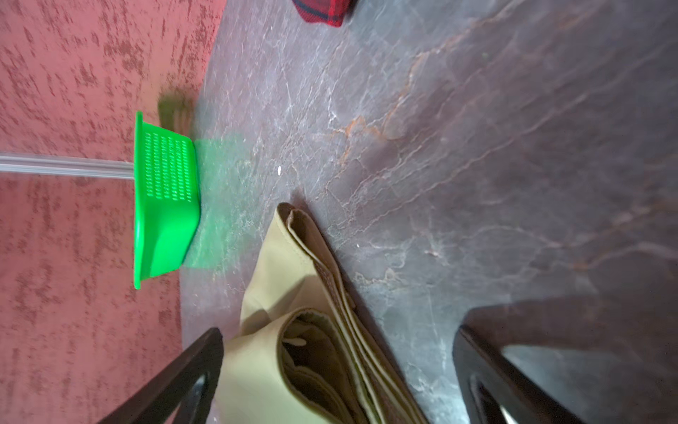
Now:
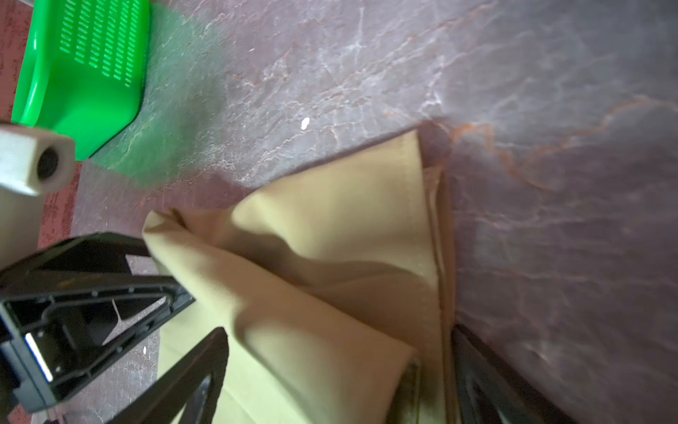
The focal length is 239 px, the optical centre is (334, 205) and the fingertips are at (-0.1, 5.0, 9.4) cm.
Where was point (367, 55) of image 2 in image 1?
[296, 109]
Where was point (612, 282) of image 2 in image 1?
[449, 178]
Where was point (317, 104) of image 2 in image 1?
[282, 154]
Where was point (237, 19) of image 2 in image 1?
[234, 125]
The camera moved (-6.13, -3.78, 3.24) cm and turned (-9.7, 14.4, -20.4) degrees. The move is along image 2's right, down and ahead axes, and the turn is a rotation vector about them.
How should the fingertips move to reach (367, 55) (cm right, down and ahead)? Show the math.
Same point in image 1: (296, 109)
Lens distortion: small
With the camera's turn undone = (296, 109) rotated by (9.7, -14.4, 20.4) degrees = (276, 31)
Parallax in x = 276 - 367 = -91 px
Pixels from centre = 276 - 334 = -58 px
Depth = (focal length * move right - pixels from centre * move ahead) / parallax = (239 * (-6.13) - (-58) * 3.24) / (-91) = (-1465.07 - (-187.92)) / (-91) = -1277.15 / (-91) = 14.0 cm
Right of the camera ≈ 1.9 cm
Down from the camera ≈ -8.2 cm
From the fingertips = (right, down, depth) - fingertips = (1.9, -8.2, 14.0) - (-0.1, 5.0, 9.4) = (2.0, -13.2, 4.6) cm
Is that point where the fingertips would close? no
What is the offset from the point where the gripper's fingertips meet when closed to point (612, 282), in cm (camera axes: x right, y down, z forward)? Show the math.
Same point in image 1: (449, 178)
Lens distortion: small
With the camera's turn undone = (449, 178) rotated by (9.7, -14.4, 20.4) degrees = (393, 170)
Parallax in x = 393 - 612 = -219 px
Pixels from centre = 393 - 334 = 59 px
Depth = (focal length * move right - pixels from centre * move ahead) / parallax = (239 * (-6.13) - 59 * 3.24) / (-219) = (-1465.07 - 191.16) / (-219) = -1656.23 / (-219) = 7.6 cm
Right of the camera ≈ 8.9 cm
Down from the camera ≈ 2.3 cm
From the fingertips = (right, down, depth) - fingertips = (8.9, 2.3, 7.6) - (-0.1, 5.0, 9.4) = (9.0, -2.7, -1.8) cm
Is that point where the fingertips would close? no
